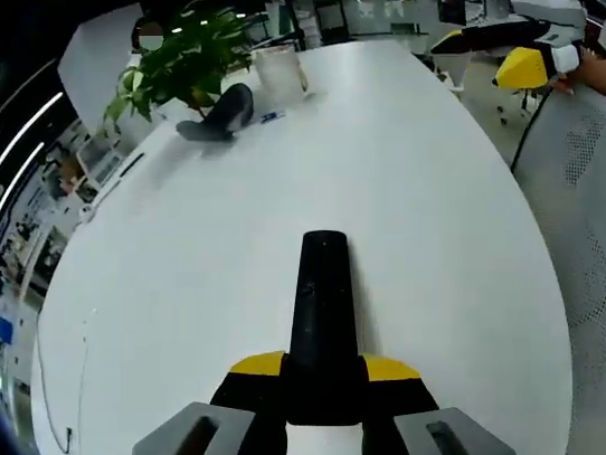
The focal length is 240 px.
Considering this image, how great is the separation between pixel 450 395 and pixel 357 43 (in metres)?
1.350

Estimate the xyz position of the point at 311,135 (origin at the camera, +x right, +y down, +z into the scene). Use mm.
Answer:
(11, -141, 345)

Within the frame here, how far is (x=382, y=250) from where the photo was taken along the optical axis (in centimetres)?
19.1

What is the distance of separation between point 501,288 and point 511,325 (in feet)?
0.105

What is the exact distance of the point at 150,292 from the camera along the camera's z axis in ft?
0.795

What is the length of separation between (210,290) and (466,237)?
24.6 cm

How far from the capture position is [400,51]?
648 millimetres

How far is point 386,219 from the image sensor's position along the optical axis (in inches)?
8.24

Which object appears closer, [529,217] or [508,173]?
[529,217]

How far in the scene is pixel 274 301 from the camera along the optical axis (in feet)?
0.630

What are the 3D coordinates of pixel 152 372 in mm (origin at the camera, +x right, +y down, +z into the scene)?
(-162, 147, 175)

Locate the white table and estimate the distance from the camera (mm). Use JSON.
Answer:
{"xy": [202, 240], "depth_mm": 266}

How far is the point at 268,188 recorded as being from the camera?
28.9 centimetres

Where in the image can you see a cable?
[68,439]

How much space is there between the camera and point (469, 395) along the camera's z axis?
0.098 m

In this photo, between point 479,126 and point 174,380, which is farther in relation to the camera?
point 479,126

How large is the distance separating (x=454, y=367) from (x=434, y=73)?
1262 millimetres

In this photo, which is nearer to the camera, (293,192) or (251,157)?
(293,192)

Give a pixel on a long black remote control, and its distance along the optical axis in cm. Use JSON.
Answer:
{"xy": [320, 316], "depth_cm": 11.9}

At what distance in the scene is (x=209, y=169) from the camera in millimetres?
375
